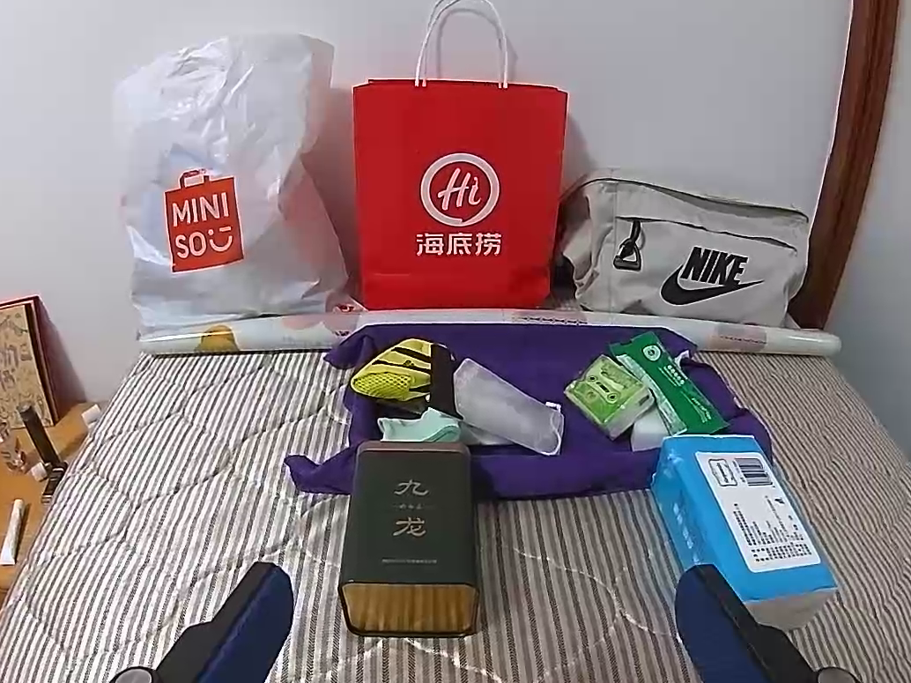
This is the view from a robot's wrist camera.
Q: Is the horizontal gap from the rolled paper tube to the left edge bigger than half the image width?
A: yes
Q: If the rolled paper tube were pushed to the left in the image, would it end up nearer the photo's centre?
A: yes
